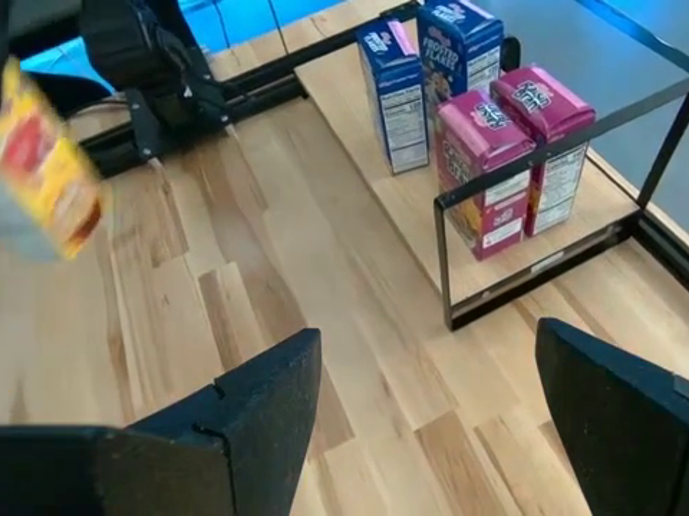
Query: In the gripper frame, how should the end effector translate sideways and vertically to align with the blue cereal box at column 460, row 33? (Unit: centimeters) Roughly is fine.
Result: Aligning the claw with the blue cereal box at column 460, row 33 in the end effector's frame takes 5cm right and 10cm up.
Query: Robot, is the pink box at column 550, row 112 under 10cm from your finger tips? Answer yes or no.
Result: no
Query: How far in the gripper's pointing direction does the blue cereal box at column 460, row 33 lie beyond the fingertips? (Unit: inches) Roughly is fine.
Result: Approx. 13in.
